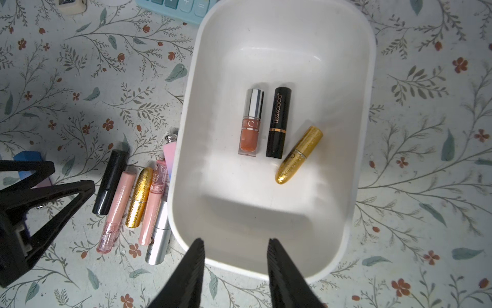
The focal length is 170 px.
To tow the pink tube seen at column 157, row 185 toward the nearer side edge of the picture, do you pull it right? No.
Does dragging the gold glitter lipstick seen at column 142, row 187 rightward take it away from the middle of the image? No.
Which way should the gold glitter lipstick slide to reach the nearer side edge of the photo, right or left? Left.
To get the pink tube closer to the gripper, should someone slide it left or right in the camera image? Right.
